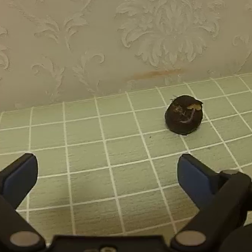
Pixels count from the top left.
Width across the dark fruit at (184, 116), please. (in centimetres) Answer: roughly 3.6 cm
